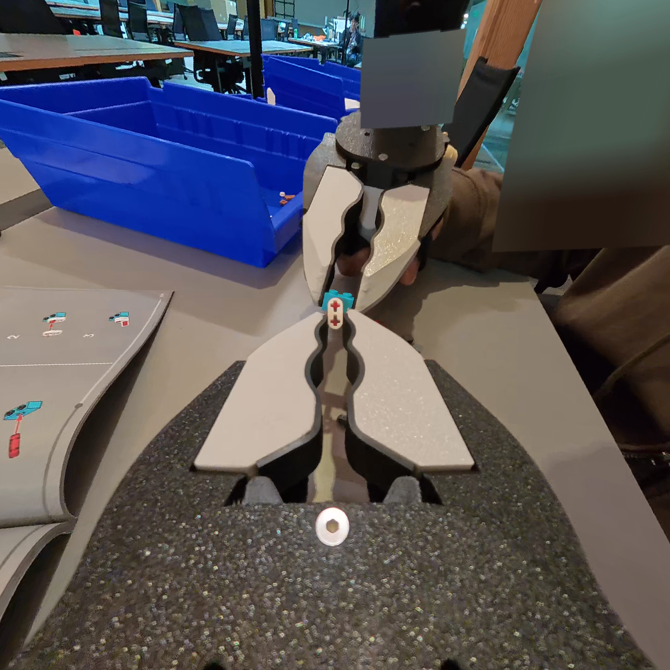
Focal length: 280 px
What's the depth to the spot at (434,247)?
Roughly 0.301 m from the viewpoint.
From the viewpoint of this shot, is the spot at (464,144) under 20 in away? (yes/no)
No.
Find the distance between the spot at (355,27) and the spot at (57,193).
Roughly 6.564 m.
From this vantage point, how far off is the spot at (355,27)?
Roughly 4.625 m from the viewpoint.
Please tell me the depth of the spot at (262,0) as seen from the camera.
It's about 4.955 m away.
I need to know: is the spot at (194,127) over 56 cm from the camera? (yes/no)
No.
